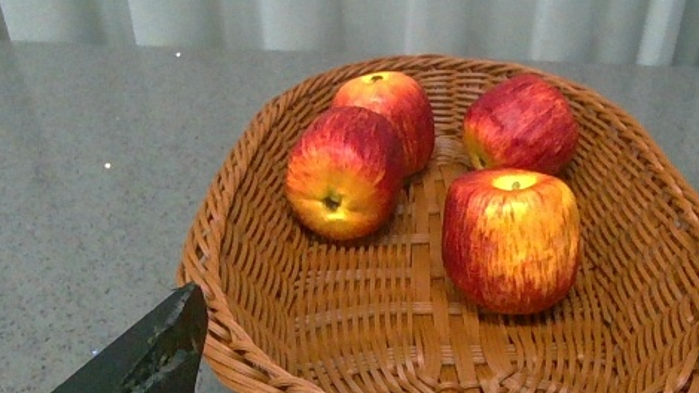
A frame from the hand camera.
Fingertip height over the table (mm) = 153
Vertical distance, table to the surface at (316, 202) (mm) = 44
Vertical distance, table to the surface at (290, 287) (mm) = 17
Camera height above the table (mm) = 222
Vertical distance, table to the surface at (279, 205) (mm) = 35
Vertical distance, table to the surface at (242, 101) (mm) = 0
